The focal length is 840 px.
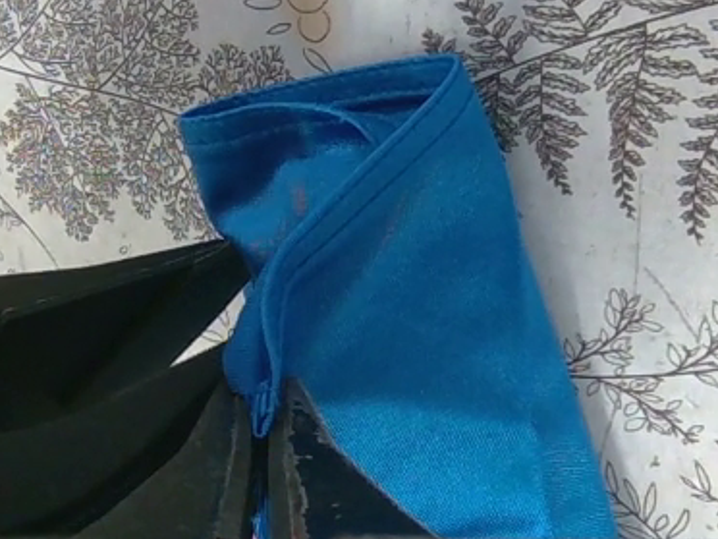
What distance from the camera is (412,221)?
0.529 ft

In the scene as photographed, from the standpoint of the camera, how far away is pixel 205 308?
19.3 cm

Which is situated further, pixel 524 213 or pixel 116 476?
pixel 524 213

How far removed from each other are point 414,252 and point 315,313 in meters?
0.023

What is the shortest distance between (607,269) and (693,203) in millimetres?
21

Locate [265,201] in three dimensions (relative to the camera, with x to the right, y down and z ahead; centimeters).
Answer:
(-2.1, -1.5, 18.7)

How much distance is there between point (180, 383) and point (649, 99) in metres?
0.100

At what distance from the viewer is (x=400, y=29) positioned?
0.178 m

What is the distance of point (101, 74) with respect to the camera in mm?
223

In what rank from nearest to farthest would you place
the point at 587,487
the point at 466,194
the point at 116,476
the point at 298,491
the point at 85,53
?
the point at 298,491 < the point at 116,476 < the point at 466,194 < the point at 587,487 < the point at 85,53

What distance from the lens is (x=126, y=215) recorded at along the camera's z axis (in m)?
0.236

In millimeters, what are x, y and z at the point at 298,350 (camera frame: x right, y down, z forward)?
(-12, 15, 158)

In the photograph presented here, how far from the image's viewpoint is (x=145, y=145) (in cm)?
22.4

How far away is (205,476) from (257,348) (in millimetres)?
49

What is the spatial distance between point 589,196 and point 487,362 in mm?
39

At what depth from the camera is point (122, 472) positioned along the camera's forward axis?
12.8cm

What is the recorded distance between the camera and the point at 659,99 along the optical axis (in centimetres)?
15.9

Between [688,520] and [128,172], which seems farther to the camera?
[128,172]

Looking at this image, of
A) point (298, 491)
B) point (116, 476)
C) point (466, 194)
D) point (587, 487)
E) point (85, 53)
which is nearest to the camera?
point (298, 491)

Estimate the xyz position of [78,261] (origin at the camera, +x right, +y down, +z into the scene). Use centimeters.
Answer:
(-8.8, -0.2, 25.4)

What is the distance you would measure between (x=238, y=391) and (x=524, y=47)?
0.088 metres

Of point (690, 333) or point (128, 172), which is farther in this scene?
point (128, 172)

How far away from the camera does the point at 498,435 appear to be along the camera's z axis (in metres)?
0.184
